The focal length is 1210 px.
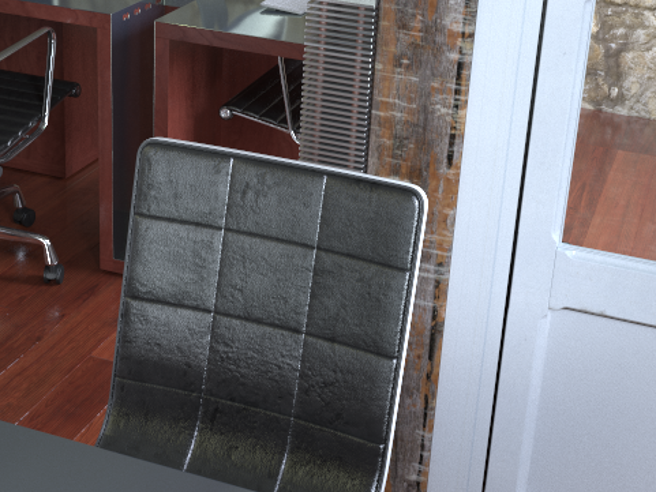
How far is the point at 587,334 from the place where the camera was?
1.97 m

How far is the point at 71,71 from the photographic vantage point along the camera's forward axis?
12.4 ft

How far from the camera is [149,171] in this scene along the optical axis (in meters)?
1.72

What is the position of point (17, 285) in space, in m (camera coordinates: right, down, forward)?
(-0.83, 0.10, 3.23)

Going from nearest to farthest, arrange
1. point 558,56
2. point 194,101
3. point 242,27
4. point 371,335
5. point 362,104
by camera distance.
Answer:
point 371,335, point 558,56, point 362,104, point 242,27, point 194,101

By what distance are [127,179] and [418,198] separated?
1802mm

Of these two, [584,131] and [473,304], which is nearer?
[584,131]

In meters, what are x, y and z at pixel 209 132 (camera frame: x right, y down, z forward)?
(-0.33, -0.31, 3.34)

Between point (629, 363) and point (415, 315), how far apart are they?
35 cm

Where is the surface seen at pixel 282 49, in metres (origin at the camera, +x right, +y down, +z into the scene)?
(-0.11, -0.47, 2.88)

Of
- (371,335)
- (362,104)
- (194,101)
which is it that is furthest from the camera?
(194,101)

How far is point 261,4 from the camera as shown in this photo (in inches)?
123

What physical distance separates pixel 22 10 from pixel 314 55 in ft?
4.73

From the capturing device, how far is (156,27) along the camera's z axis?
2.97 metres

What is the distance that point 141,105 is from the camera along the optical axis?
3264 mm

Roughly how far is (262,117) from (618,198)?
1459 mm

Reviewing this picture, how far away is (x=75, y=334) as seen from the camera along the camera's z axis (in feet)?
9.90

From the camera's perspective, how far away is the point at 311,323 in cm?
169

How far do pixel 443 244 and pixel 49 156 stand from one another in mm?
2205

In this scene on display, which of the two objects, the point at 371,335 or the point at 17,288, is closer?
the point at 371,335

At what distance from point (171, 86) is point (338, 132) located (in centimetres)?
118

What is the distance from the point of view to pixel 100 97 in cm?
311

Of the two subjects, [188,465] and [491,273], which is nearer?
[188,465]
